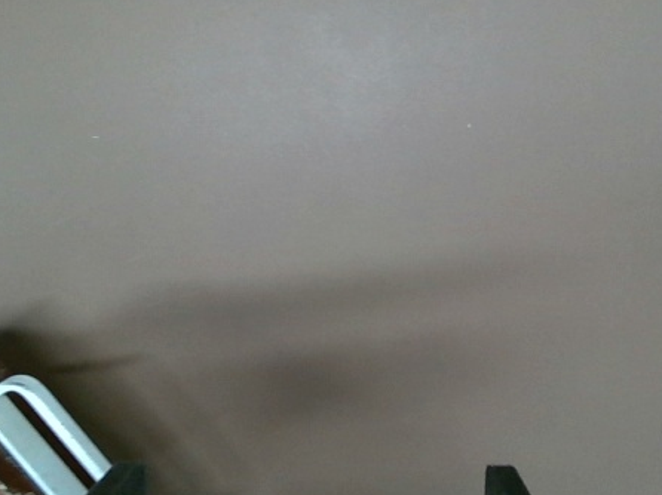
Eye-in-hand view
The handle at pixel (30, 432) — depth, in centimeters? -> 39.7 cm, roughly.
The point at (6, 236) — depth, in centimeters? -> 53.1 cm, roughly.
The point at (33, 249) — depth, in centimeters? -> 53.3 cm, roughly.
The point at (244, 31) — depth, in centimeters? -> 49.3 cm, roughly.
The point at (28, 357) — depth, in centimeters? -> 55.6 cm, roughly.
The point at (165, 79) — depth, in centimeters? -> 50.2 cm, roughly.
